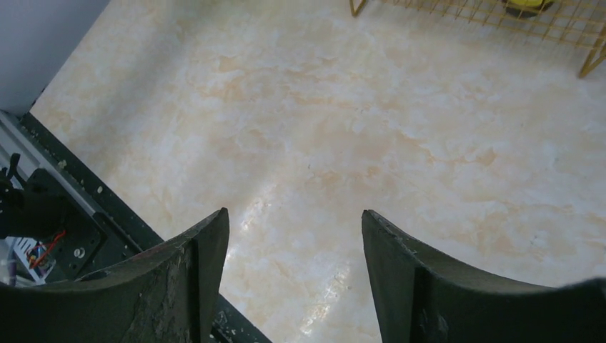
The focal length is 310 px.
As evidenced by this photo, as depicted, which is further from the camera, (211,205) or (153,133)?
(153,133)

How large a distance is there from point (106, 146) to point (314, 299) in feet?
1.27

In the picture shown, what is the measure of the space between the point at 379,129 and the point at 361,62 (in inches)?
3.62

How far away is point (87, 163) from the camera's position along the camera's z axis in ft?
1.54

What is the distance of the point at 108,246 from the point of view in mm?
413

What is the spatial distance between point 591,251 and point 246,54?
1.430 feet

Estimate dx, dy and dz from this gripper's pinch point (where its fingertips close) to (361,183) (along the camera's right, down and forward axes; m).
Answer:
(0.067, -0.010, 0.187)

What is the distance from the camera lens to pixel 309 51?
403 millimetres

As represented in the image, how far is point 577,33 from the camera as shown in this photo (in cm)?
31.0

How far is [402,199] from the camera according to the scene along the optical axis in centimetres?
31.8

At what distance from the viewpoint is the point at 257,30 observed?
43.9cm

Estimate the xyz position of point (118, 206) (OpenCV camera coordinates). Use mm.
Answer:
(-261, 46, 434)

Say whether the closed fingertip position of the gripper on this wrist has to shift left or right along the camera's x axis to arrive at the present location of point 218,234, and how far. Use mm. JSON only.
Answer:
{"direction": "left", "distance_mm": 31}

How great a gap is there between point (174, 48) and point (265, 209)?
1.018 feet

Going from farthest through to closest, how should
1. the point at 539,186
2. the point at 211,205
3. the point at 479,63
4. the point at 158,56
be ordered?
the point at 158,56, the point at 211,205, the point at 479,63, the point at 539,186

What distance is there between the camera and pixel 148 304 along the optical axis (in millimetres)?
69

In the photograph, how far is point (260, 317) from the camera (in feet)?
1.08

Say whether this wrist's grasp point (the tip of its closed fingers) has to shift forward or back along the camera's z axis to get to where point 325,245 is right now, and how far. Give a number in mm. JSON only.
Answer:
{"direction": "forward", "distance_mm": 180}

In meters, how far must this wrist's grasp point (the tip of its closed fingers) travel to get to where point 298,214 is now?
0.20

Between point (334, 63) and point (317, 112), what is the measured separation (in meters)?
0.07

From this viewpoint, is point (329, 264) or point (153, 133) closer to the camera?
point (329, 264)

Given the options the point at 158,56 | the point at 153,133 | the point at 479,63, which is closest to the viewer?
the point at 479,63

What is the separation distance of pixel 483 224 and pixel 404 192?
7.8 cm

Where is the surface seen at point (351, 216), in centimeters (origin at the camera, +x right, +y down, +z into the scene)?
(5.1, 4.6, 33.0)

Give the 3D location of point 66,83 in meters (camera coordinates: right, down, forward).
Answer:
(-0.420, -0.159, 0.540)

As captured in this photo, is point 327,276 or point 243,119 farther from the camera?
point 243,119

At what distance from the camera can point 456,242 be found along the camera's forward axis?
29.3 cm
